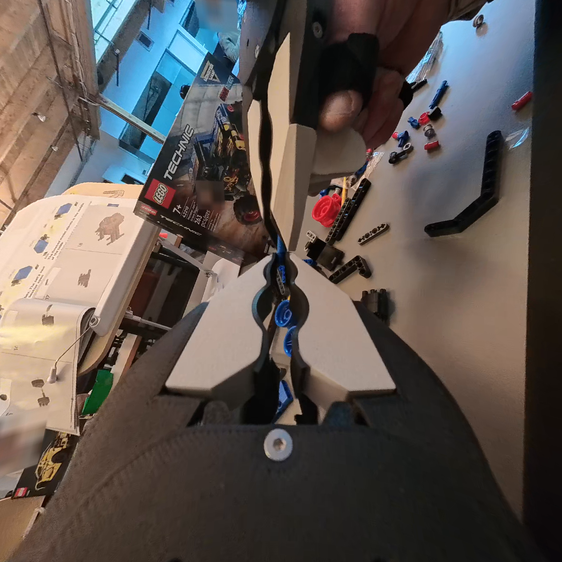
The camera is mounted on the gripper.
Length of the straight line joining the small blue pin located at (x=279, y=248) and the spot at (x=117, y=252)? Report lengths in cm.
about 35.4 centimeters

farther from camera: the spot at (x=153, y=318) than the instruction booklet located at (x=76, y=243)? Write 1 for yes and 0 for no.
1

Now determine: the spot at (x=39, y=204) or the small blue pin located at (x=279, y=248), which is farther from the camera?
the spot at (x=39, y=204)

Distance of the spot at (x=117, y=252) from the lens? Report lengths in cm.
about 37.9 centimeters

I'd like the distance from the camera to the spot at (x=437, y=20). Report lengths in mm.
about 142 millimeters

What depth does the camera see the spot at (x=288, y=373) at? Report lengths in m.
about 0.247 meters

